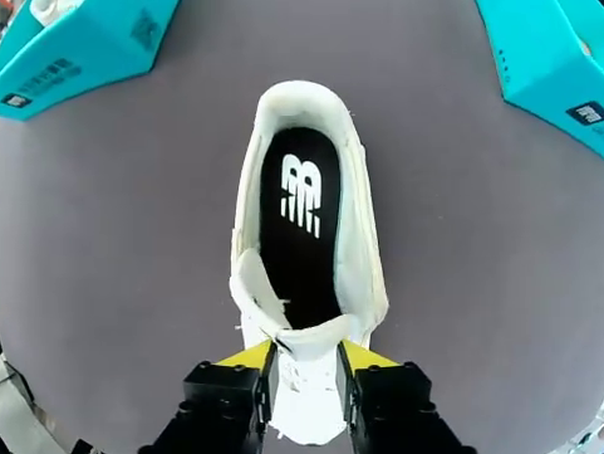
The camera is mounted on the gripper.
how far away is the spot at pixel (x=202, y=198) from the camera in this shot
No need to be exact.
24 cm

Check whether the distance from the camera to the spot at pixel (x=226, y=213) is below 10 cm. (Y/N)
N

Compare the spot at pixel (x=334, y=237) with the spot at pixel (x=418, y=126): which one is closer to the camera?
the spot at pixel (x=334, y=237)

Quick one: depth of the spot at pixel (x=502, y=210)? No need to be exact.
22 cm

